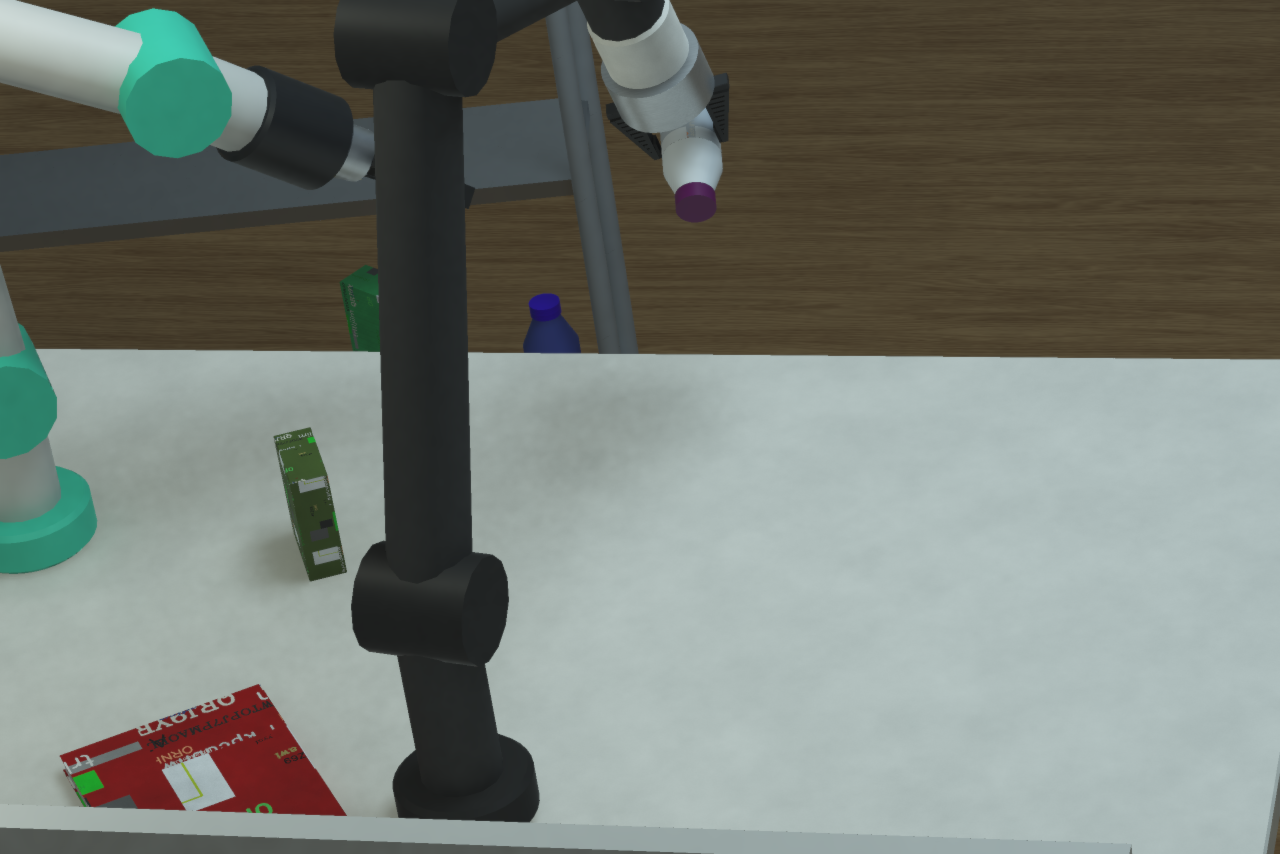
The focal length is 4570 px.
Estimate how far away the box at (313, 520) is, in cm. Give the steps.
Physical size ≈ 11.1 cm
Endpoints: (295, 431), (325, 577)
Apparent size = √((325 - 295)² + (577 - 431)²) = 149 px
Distance = focal length · physical size / apparent size = 4570 · 11.1 / 149 = 340.4 cm
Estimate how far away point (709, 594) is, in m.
3.314
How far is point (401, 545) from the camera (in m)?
3.004
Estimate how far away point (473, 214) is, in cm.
549.2
